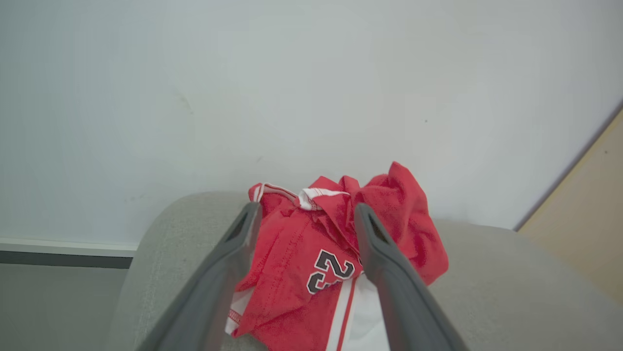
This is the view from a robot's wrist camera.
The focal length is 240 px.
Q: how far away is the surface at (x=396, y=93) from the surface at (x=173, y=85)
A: 42.5 cm
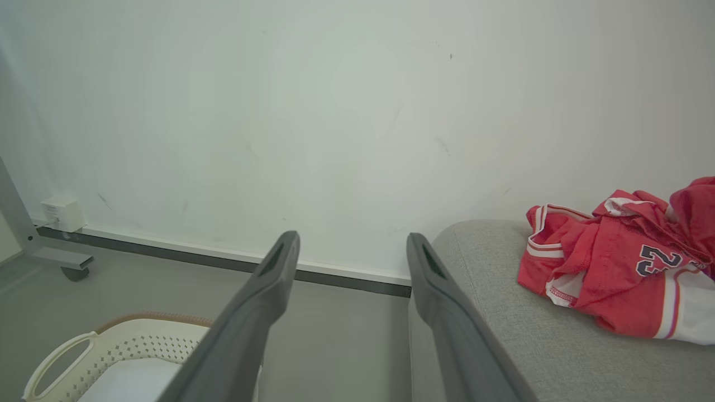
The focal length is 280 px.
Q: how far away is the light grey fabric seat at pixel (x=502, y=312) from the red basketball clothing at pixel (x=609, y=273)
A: 10.8 cm
